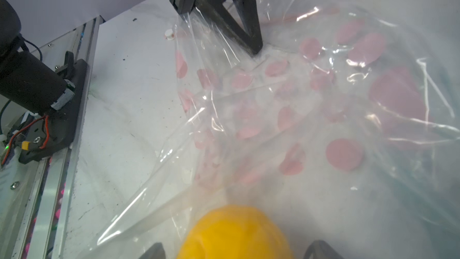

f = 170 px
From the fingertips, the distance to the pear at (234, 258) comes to 20 millimetres.
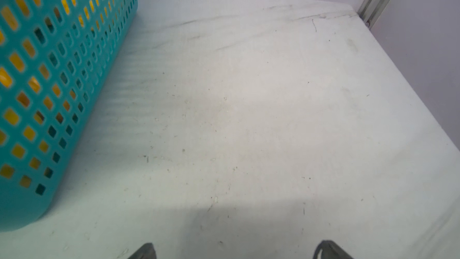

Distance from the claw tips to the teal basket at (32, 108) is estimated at 138 millimetres.
